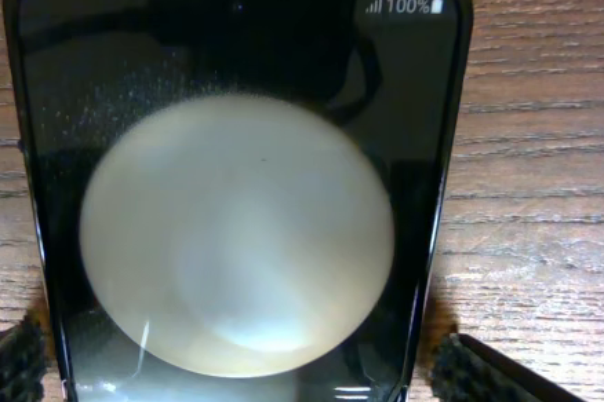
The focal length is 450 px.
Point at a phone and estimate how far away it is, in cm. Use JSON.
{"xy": [333, 35], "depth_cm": 7.2}
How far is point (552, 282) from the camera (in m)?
0.091
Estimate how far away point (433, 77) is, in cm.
7.5
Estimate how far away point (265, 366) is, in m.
0.092
